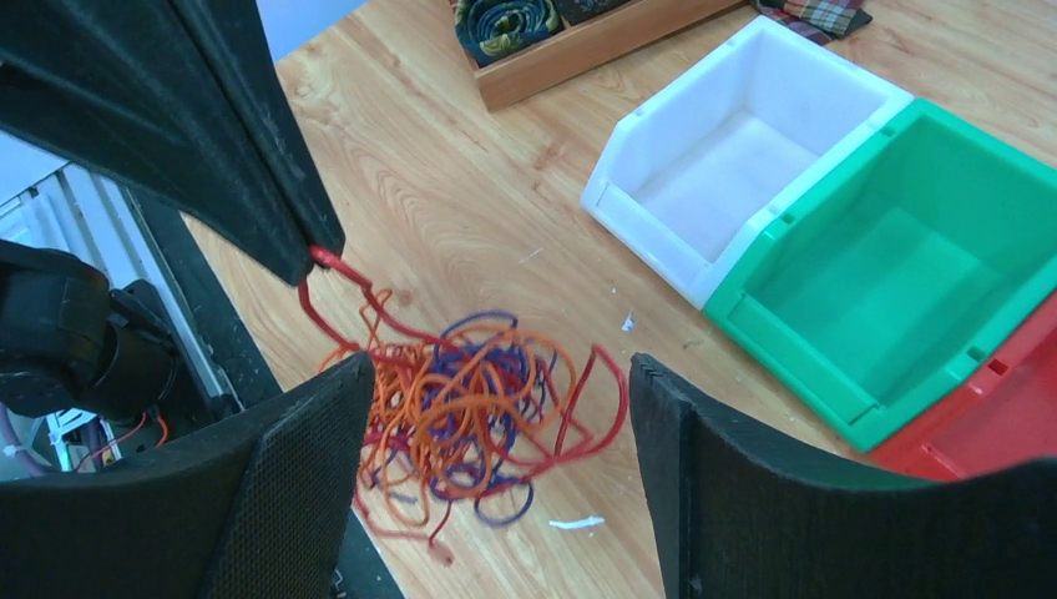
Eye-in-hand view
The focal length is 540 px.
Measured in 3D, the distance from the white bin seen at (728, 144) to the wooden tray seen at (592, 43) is 14.6 cm.
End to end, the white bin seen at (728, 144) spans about 18.6 cm.
